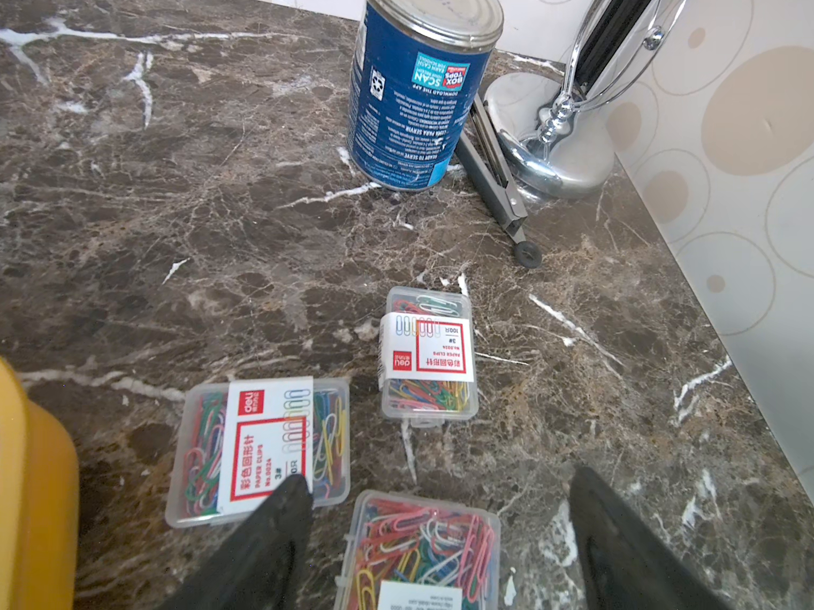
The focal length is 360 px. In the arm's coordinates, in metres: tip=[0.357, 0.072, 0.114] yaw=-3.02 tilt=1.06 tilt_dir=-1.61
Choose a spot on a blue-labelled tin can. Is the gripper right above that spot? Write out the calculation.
Blue-labelled tin can: pixel (429, 31)
Where the gripper would land: (390, 509)
Error right in the image ~ -0.013 m, after correcting for the viewing angle (in raw pixels, the point is right of the landing spot)
Error up in the image ~ 0.199 m
Image right, in the arm's axes = (cos(yaw), sin(yaw)) = (cos(-3.02), sin(-3.02)) = (-0.993, -0.121)
Image up, in the arm's axes = (-sin(yaw), cos(yaw)) = (0.121, -0.993)
Move = error right * image right + error up * image up = -0.013 * (-0.993, -0.121) + 0.199 * (0.121, -0.993) = (0.037, -0.196) m
Goal = tip + move = (0.357, 0.072) + (0.037, -0.196) = (0.394, -0.124) m
Distance to move = sqrt(0.037**2 + (-0.196)**2) = 0.199 m
Lined up (within 0.02 m)? 0.199 >= 0.02, so no
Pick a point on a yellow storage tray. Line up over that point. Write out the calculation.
Yellow storage tray: pixel (44, 497)
Where the gripper would land: (390, 509)
Error right in the image ~ -0.114 m
Error up in the image ~ -0.001 m
Image right, in the arm's axes = (cos(yaw), sin(yaw)) = (cos(-3.02), sin(-3.02)) = (-0.993, -0.121)
Image up, in the arm's axes = (-sin(yaw), cos(yaw)) = (0.121, -0.993)
Move = error right * image right + error up * image up = -0.114 * (-0.993, -0.121) + (-0.001) * (0.121, -0.993) = (0.113, 0.015) m
Goal = tip + move = (0.357, 0.072) + (0.113, 0.015) = (0.470, 0.087) m
Distance to move = sqrt(0.113**2 + 0.015**2) = 0.114 m
Already lined up (within 0.02 m)? 0.114 >= 0.02, so no
